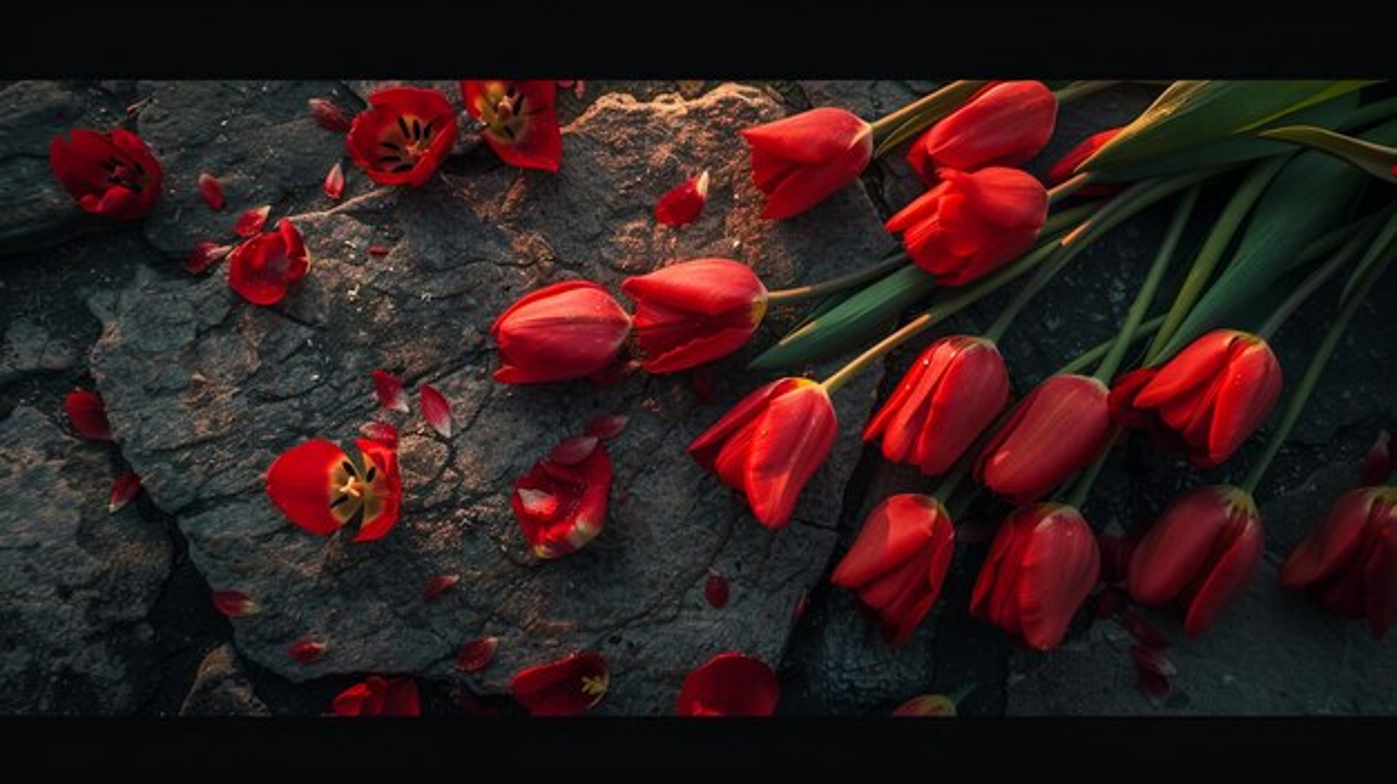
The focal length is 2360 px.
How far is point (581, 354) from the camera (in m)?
0.91
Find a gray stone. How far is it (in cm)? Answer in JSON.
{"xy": [456, 488], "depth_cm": 93.1}
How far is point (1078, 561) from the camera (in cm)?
89.3
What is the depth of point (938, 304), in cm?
94.0
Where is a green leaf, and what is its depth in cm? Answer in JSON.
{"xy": [1210, 115], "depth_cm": 92.3}
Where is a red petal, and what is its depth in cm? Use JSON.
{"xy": [730, 689], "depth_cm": 91.3}
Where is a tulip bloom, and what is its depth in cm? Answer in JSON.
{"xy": [1203, 396], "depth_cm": 87.8}
